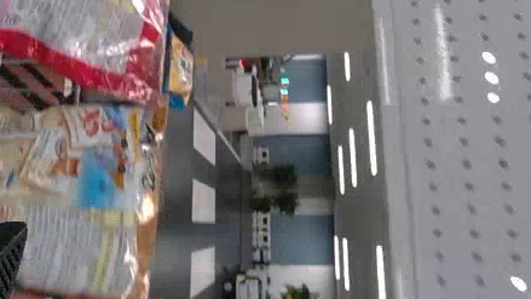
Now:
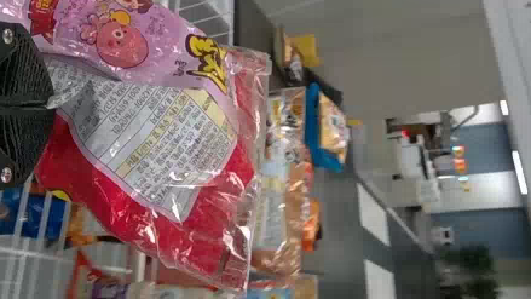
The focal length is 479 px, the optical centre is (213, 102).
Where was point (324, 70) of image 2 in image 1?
[179, 7]
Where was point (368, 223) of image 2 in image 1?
[199, 145]
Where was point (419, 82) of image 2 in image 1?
[265, 28]
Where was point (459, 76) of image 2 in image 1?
[301, 27]
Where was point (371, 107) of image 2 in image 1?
[218, 45]
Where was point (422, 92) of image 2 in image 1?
[267, 37]
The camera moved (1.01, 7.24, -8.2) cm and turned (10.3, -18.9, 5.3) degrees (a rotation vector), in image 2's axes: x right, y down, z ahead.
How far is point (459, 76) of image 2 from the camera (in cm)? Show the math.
In image 1: (301, 27)
Lens distortion: small
Without the rotation = (301, 27) rotated by (-10.3, 18.9, -5.3) degrees = (475, 94)
Parallax in y = 94 - 76 = 18 px
Pixels from centre = 94 - 102 = -8 px
Depth = (focal length * move down - pixels from centre * move ahead) / parallax = (479 * 7.24 - (-8) * (-8.2)) / 18 = (3467.96 - 65.6) / 18 = 3402.36 / 18 = 189.0 cm
